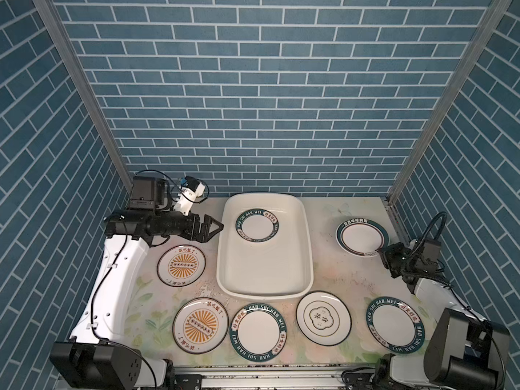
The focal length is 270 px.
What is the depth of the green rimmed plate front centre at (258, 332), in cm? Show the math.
Real size ~ 17.9 cm
Edge pixels: (237, 312), (279, 353)
Size in the image = sqrt((279 - 237)**2 + (353 - 312)**2) = 59 px
Distance = focal length * real size / size in the image = 270 * 17.9 / 59 = 81.9 cm
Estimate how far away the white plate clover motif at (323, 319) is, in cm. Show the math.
Real size ~ 18.4 cm
Edge pixels: (295, 319), (351, 319)
Size in the image = 351 - 295 = 56 px
Distance = focal length * real size / size in the image = 270 * 18.4 / 56 = 88.7 cm
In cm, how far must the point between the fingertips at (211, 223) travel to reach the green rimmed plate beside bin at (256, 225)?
41.0
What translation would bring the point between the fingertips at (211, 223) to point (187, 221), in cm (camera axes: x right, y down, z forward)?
-4.2, -0.6, -9.3
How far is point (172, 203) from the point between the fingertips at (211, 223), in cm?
12.9
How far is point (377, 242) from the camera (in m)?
0.96
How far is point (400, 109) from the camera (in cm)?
95.4
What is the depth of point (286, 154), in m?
1.09
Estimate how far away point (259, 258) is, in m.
1.03
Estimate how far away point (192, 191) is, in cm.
64.3
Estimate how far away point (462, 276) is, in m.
0.85
